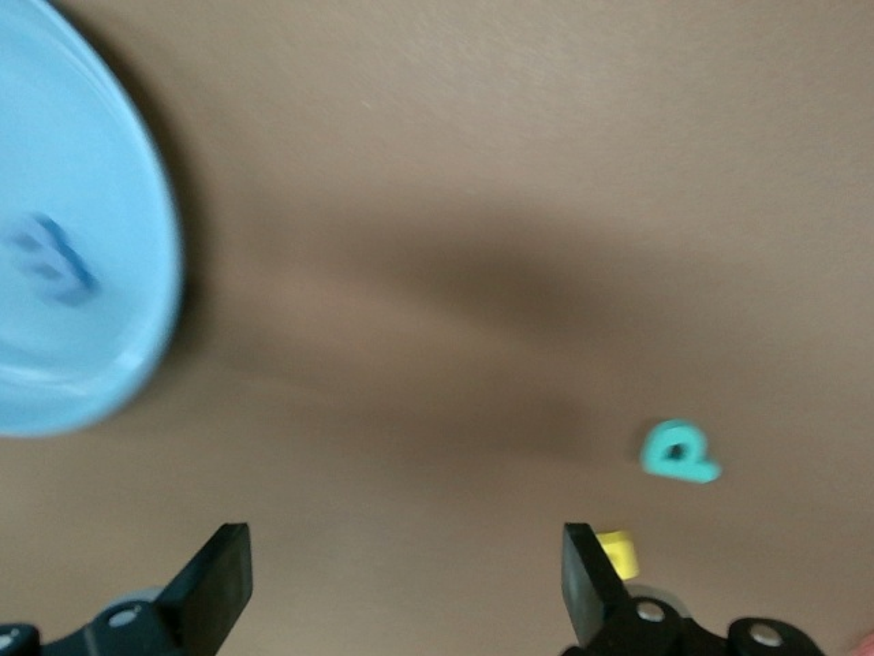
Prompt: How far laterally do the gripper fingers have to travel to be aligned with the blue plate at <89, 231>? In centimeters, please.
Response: left: 14.3 centimeters

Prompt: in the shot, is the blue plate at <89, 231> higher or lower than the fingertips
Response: higher

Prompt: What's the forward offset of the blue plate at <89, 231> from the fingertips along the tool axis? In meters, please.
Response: 0.073 meters

